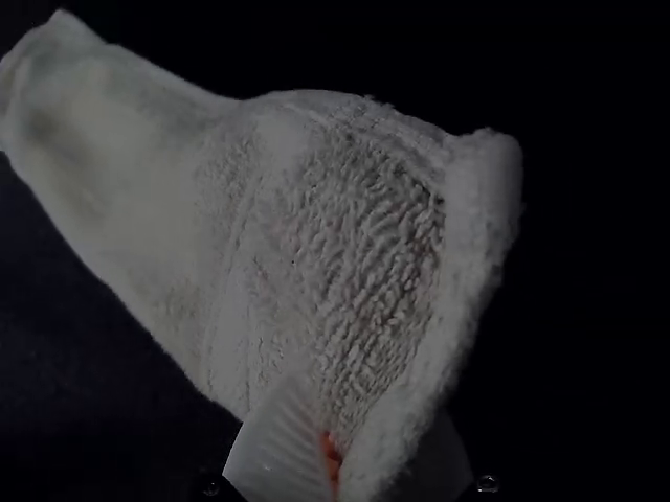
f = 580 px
Operator: how far is pixel (88,44) from pixel (16,209) in real life
(in m) Number only.
Robot: 0.139
Operator: depth from camera for pixel (16,209)
(in m) Number only.
Robot: 0.357
Operator: What's the camera's distance to pixel (88,347)? (in m) Number only.
Robot: 0.293
Operator: I'm wondering how far pixel (88,347) is from pixel (27,58). (in m) Number only.
Robot: 0.189
Operator: Pixel (27,58) is how far from the camera? (in m) Number only.
Robot: 0.295
Operator: From the camera's point of view, is pixel (88,44) more than 0.13 meters away? True or false?
Robot: True
